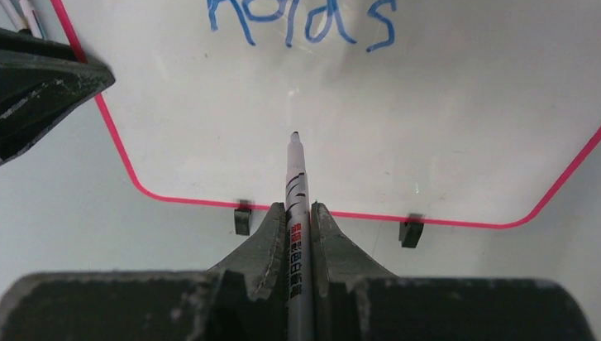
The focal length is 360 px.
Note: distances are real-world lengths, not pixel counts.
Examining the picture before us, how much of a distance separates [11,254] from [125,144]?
195 millimetres

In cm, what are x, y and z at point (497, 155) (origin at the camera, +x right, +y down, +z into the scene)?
(14.4, -1.1, 25.7)

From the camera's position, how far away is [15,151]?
208mm

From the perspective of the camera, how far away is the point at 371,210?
1.025ft

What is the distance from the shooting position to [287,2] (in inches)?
7.57

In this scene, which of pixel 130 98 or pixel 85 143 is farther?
pixel 85 143

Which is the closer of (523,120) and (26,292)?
(26,292)

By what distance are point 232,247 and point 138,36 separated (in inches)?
8.07

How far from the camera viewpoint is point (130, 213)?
0.35 metres

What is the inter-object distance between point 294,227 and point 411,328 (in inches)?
3.26

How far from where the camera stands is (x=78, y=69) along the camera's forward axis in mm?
214

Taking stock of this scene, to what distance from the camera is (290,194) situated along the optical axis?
5.57 inches

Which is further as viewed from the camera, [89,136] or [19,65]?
[89,136]

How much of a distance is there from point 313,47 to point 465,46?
8.7 centimetres

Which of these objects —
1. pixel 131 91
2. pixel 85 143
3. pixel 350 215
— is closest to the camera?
pixel 131 91

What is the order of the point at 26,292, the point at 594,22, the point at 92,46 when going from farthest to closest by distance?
the point at 92,46
the point at 594,22
the point at 26,292

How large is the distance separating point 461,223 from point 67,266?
0.38m

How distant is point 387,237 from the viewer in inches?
13.47

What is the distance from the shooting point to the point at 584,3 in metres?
0.18

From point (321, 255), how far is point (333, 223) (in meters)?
0.03

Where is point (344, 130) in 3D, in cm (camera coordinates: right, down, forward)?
(3.1, -2.8, 25.2)

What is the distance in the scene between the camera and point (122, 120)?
261 mm

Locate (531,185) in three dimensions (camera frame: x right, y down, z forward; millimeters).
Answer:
(182, 12, 277)
